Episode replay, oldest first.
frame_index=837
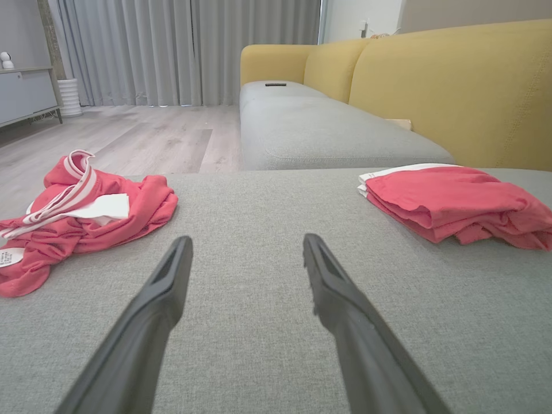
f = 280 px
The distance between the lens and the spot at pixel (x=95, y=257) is 27.7cm.
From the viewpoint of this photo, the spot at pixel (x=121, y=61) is 337.8cm away.
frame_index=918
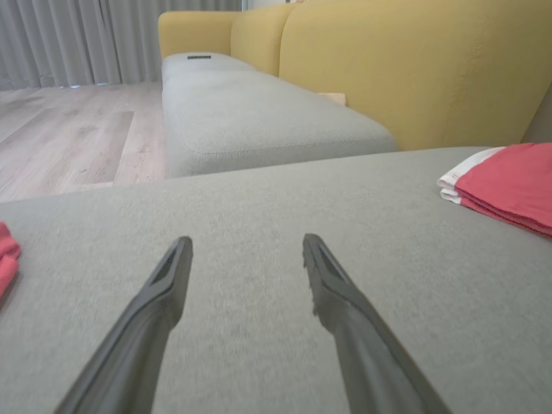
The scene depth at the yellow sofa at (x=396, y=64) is 79.6cm.
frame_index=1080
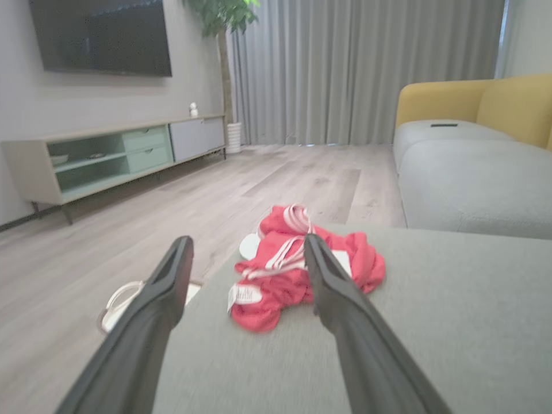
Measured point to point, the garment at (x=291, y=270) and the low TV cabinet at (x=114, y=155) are 192.0cm apart.
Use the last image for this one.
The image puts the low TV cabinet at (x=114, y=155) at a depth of 182.6cm.
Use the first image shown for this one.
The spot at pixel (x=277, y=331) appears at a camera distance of 22.2cm.
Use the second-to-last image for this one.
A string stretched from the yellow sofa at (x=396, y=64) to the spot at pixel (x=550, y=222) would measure 64.2cm.
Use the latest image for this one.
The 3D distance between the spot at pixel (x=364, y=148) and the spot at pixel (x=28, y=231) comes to 338.8cm.
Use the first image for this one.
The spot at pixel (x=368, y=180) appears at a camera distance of 41.6cm.
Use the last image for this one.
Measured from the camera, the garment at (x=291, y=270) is 33.0cm away.
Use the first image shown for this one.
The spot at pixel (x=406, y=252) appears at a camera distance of 31.0cm.
